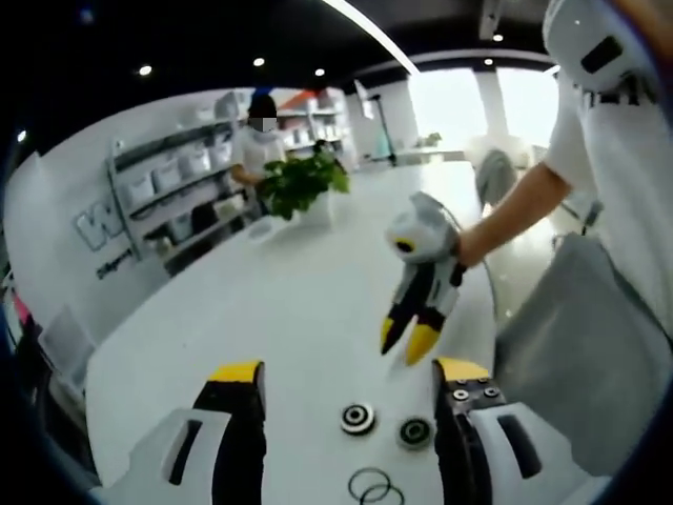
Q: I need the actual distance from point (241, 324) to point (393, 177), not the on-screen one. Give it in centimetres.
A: 132.7
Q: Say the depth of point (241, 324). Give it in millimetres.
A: 444
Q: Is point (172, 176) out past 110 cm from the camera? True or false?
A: True.
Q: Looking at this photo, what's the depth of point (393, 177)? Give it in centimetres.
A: 142.3
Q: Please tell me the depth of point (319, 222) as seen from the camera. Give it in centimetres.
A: 86.1
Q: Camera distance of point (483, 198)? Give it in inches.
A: 32.2
